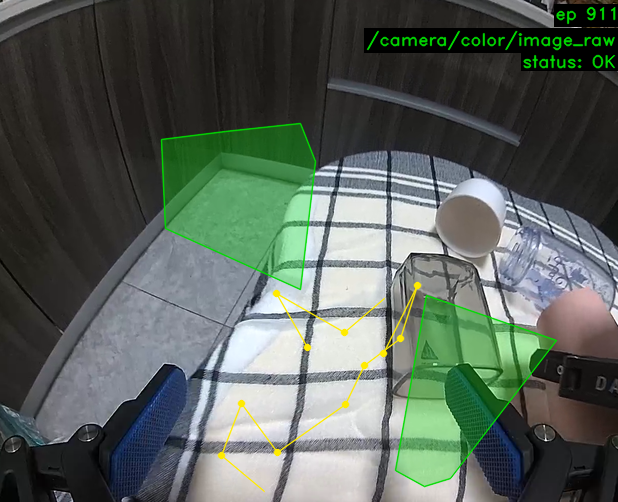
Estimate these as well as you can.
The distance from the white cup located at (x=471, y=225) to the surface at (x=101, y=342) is 34.2 inches.
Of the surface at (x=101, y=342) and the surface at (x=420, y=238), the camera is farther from the surface at (x=101, y=342).
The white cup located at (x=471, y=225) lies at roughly 10.7 inches from the camera.
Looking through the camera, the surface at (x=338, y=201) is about 13.3 inches away.
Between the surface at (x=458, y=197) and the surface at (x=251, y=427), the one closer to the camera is the surface at (x=251, y=427).
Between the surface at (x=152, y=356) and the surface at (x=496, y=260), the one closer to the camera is the surface at (x=496, y=260).
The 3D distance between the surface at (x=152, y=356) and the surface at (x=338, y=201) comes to 24.8 inches.
